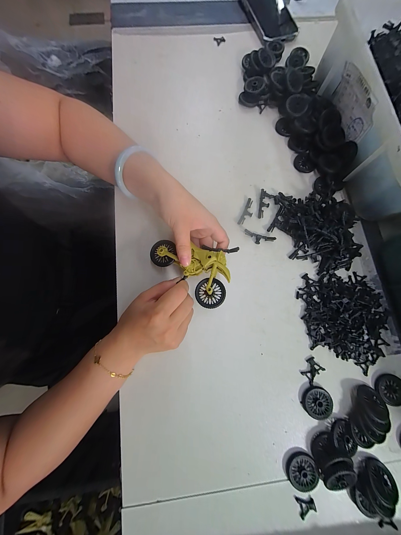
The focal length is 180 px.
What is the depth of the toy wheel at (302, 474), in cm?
22.5
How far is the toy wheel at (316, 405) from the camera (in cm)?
24.0
